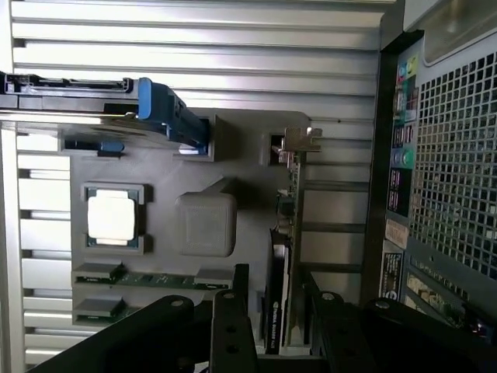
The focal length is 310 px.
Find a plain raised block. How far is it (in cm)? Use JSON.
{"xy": [206, 224], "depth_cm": 14.2}
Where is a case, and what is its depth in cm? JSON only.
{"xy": [450, 155], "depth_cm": 18.4}
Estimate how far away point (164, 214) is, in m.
0.286
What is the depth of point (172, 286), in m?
0.270
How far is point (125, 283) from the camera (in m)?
0.266
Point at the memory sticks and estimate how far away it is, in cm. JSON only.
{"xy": [155, 277], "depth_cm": 28.2}
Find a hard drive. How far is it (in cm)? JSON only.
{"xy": [77, 101], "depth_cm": 12.8}
